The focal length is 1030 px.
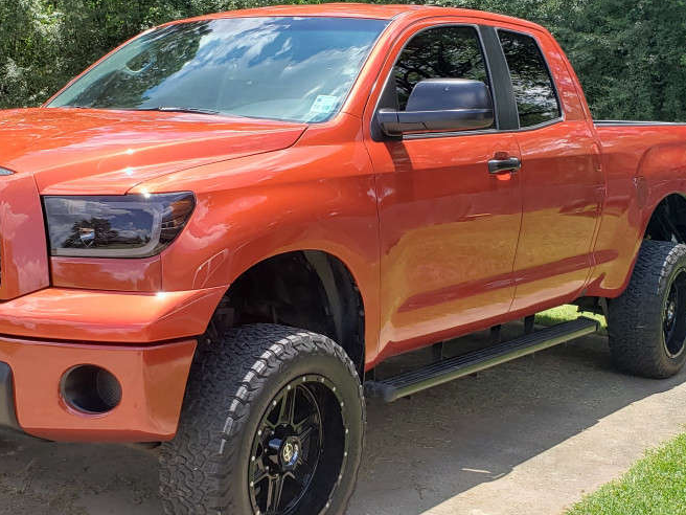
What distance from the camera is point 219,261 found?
3285mm

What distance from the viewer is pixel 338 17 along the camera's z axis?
15.3ft

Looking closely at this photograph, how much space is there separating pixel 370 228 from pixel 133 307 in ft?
3.84

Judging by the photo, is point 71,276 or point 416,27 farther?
point 416,27

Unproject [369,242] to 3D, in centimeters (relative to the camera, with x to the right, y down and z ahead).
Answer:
(10, -6, 397)

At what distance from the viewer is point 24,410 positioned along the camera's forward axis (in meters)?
3.12

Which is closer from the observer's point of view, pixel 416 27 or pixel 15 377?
pixel 15 377

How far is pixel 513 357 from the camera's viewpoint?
201 inches

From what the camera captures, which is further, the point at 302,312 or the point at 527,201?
the point at 527,201

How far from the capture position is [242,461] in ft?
10.9

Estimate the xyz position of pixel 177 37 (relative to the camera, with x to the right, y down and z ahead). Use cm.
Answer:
(-81, -107, 498)

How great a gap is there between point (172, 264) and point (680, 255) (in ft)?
13.7

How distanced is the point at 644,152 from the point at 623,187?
352mm

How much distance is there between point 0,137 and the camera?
11.7 ft

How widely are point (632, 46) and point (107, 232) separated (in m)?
14.7

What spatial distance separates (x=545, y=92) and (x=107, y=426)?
10.8 feet

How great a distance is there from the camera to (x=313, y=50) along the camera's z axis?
4.46m

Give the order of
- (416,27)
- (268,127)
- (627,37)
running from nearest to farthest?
(268,127) → (416,27) → (627,37)

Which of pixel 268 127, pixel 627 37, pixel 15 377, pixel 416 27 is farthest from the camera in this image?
pixel 627 37

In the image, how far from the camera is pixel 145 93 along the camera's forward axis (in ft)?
15.0

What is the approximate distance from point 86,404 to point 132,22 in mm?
22732

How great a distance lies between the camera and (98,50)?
79.9 ft

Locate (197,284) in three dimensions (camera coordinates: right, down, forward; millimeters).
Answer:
(-458, 84, 3221)
